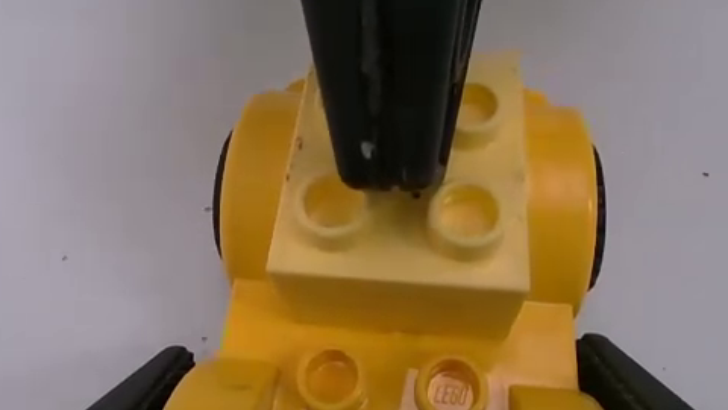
[INFO] the pale yellow block located at (404,263) left-right offset relative to the gripper: Right by 0.3 centimeters.
[INFO] Up or down in image to aim the gripper at the pale yellow block located at (404,263): Up.
[INFO] the pale yellow block located at (404,263) camera depth: 7.2 centimeters.
